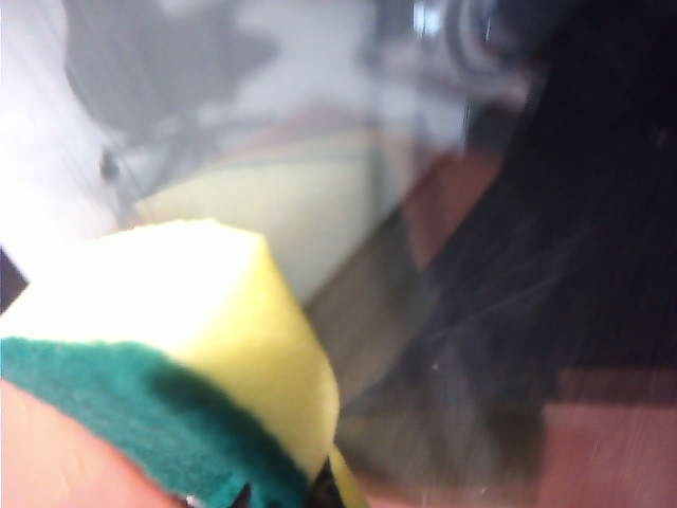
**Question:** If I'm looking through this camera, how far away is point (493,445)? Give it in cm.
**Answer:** That's 40.0 centimeters.

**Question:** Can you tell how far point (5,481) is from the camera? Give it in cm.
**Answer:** The camera is 38.8 centimeters from point (5,481).

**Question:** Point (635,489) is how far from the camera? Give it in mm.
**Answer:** The camera is 372 millimeters from point (635,489).

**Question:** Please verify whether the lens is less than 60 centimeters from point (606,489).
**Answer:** yep

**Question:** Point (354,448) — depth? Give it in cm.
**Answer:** Estimated at 40.3 centimeters.

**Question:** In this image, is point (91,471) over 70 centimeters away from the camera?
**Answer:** nope

